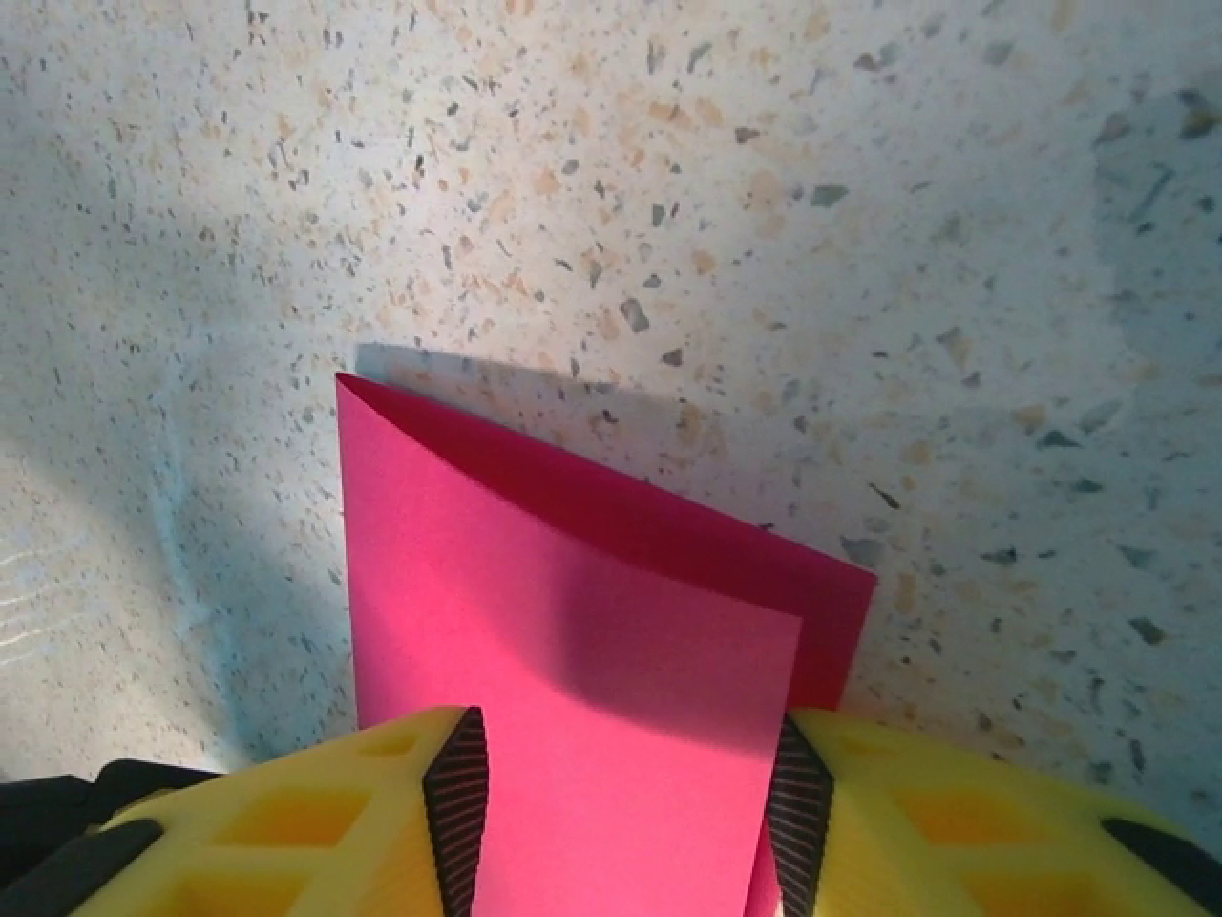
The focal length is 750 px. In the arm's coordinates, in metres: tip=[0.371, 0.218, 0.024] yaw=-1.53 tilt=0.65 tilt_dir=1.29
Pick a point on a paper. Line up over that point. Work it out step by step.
Paper: at (617, 621)
Going straight down, the gripper lands at: (663, 710)
Error right in the image ≈ -0.007 m
Error up in the image ≈ 0.011 m
Image right, in the arm's axes = (cos(yaw), sin(yaw)) = (cos(-1.53), sin(-1.53)) = (0.041, -0.999)
Image up, in the arm's axes = (-sin(yaw), cos(yaw)) = (0.999, 0.041)
Move = error right · image right + error up · image up = -0.007 · (0.041, -0.999) + 0.011 · (0.999, 0.041) = (0.011, 0.007) m
Target = tip + move = (0.371, 0.218) + (0.011, 0.007) = (0.382, 0.225) m
Distance to move = √(0.011² + 0.007²) = 0.013 m
Lined up before the move (within 0.02 m)? 0.013 < 0.02, so yes
